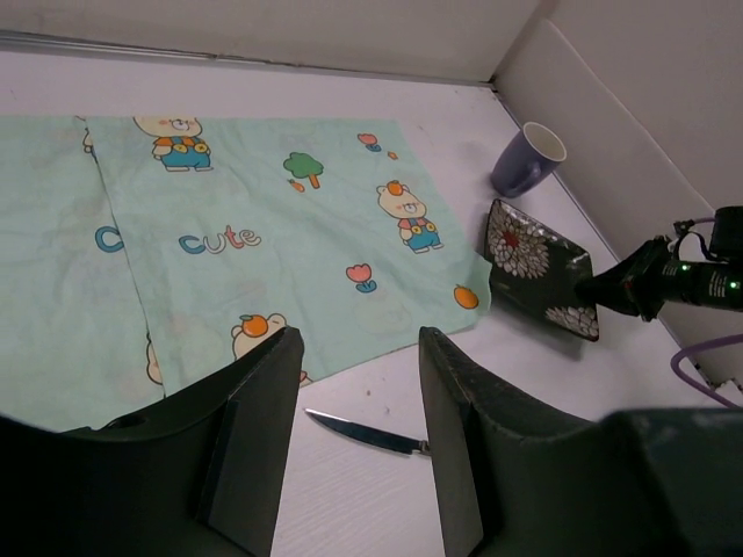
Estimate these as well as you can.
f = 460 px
The distance between the lens and the red flower at 360,273 is 54 centimetres.
The actual distance between the red flower at 360,273 and the blue cup at 535,151 is close to 33 centimetres.
The real width of the blue cup is roughly 8 centimetres.
The camera is separated from the blue cup by 66 centimetres.
The real-world length of the blue cup comes to approximately 12 centimetres.
